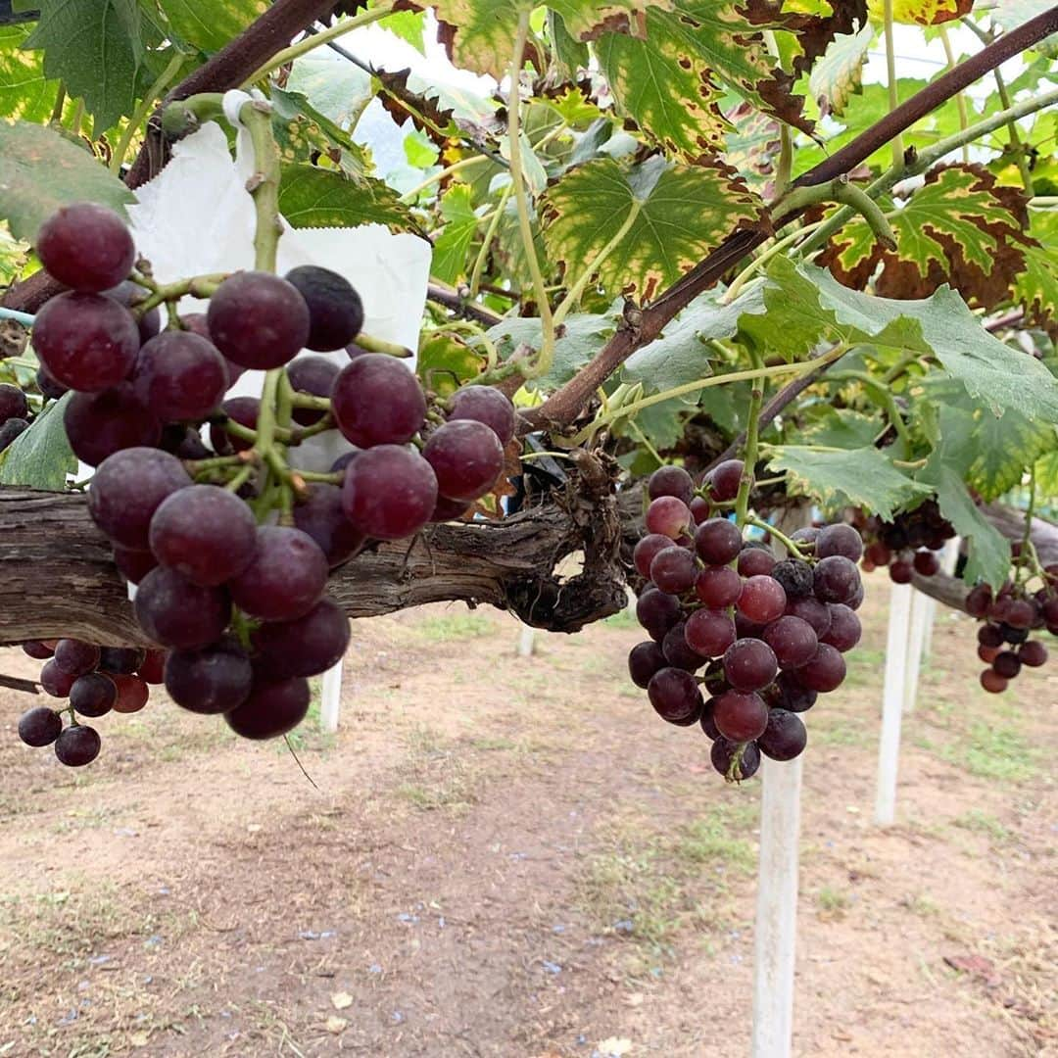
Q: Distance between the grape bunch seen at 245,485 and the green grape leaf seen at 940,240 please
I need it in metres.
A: roughly 0.46 m
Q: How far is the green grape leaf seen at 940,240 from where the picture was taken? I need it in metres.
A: roughly 0.71 m
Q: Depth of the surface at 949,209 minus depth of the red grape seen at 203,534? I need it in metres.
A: roughly 0.33 m
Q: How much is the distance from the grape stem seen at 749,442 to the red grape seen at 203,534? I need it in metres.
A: roughly 0.32 m
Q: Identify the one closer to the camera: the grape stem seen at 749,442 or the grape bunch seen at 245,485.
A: the grape bunch
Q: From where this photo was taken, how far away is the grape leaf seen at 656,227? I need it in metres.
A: roughly 0.61 m
